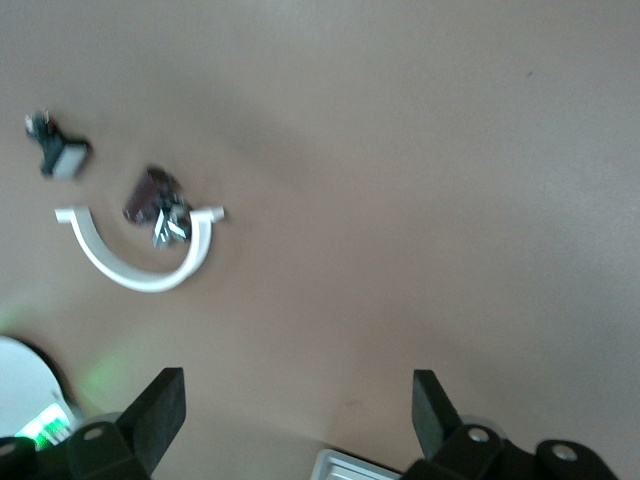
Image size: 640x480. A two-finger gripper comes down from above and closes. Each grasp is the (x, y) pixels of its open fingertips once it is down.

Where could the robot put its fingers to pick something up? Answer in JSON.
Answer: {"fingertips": [[24, 112], [85, 175]]}

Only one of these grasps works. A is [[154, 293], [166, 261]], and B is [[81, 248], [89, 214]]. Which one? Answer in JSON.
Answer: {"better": "A", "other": "off_balance"}

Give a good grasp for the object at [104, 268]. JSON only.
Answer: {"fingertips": [[153, 265], [159, 291]]}

